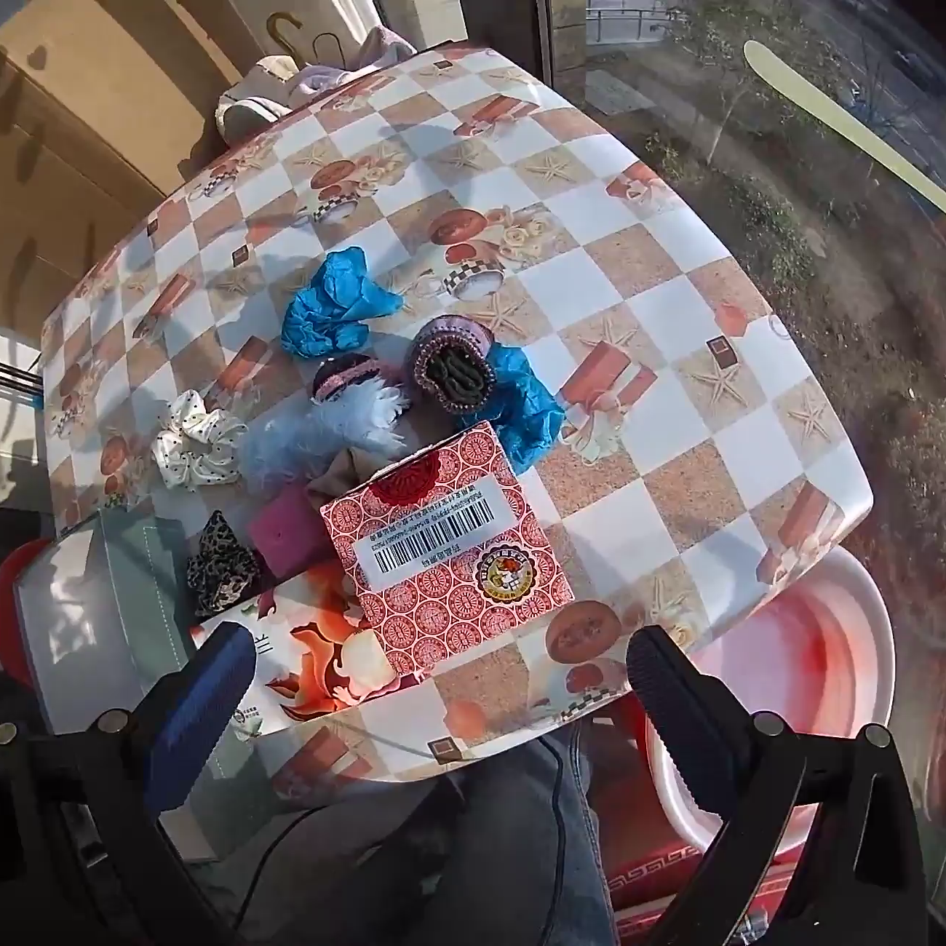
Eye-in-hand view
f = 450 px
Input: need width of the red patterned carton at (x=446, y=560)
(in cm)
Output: 7.5 centimetres
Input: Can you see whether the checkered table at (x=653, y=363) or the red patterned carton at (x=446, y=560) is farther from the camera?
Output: the checkered table
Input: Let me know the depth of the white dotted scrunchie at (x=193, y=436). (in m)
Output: 0.341 metres
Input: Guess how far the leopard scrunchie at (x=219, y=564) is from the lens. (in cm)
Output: 32.2 centimetres
